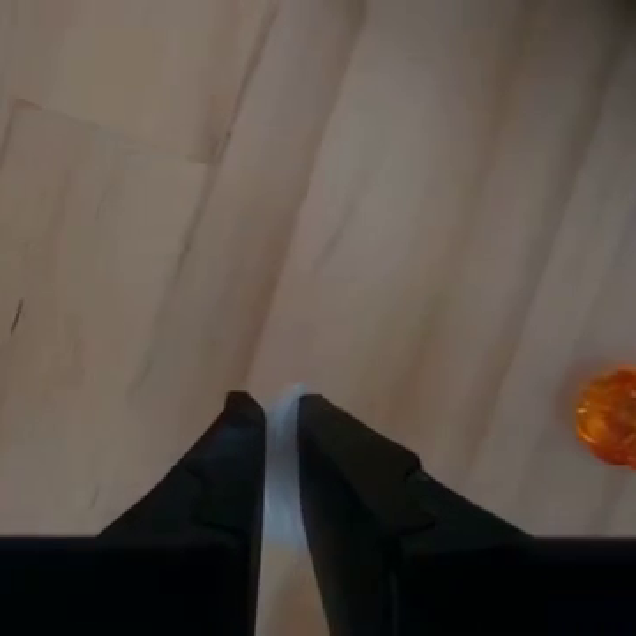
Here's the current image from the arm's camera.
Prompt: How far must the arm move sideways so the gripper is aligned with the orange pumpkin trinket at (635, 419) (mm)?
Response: 77 millimeters to the right

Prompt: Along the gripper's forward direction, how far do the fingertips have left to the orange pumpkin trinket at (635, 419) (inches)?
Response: 0.6 inches

